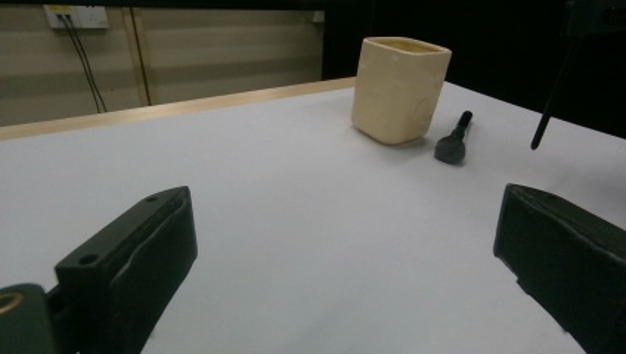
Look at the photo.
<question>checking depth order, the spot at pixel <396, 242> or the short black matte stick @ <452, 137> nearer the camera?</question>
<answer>the spot at pixel <396, 242></answer>
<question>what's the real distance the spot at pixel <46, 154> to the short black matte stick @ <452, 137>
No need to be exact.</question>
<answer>approximately 42 cm</answer>
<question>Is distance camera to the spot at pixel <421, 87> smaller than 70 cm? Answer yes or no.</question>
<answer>yes</answer>
